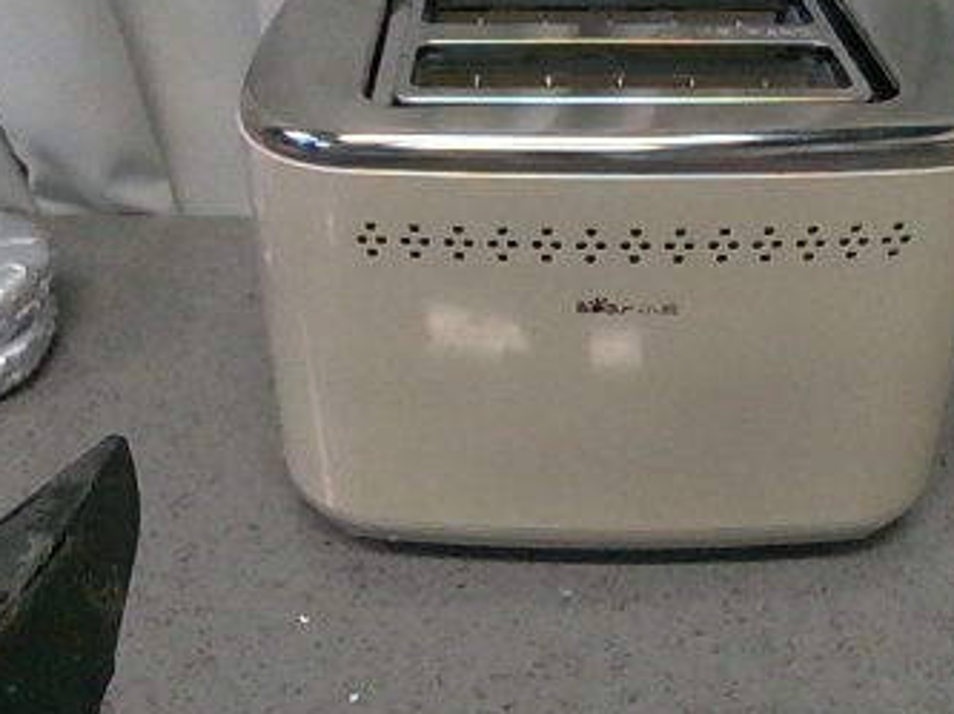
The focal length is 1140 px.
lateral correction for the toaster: right: 3 cm
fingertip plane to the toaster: 22 cm
